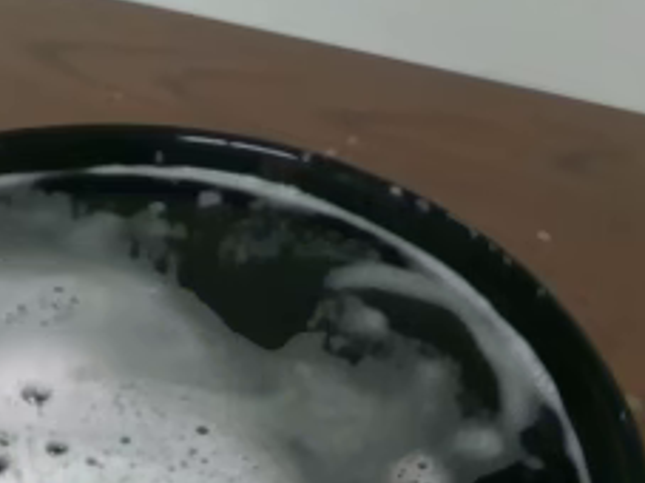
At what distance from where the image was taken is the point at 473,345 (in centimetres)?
37.9

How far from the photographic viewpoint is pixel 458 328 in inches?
15.19

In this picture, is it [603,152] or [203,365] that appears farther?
[603,152]

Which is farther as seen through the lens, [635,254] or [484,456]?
[635,254]

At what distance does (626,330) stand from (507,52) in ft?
0.827

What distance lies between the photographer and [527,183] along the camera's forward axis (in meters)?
0.510

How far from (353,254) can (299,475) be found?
0.126 meters

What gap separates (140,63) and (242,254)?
21.3 centimetres

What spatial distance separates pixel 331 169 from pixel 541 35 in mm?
223

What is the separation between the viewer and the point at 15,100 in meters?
0.509

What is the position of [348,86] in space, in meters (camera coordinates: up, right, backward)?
(0.099, 0.016, -0.581)

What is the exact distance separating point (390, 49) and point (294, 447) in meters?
0.360

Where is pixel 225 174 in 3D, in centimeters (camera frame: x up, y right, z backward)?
(3.3, -4.7, -44.7)

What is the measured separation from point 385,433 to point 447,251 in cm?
10.5

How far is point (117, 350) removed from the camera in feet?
1.157

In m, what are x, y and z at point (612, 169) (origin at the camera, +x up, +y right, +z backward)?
(0.043, 0.169, -0.536)

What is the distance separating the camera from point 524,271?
0.399 meters

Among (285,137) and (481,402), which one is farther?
(285,137)

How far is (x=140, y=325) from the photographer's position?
0.366 meters

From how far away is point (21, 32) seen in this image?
58.5cm

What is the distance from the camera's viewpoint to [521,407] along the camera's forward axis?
352 millimetres
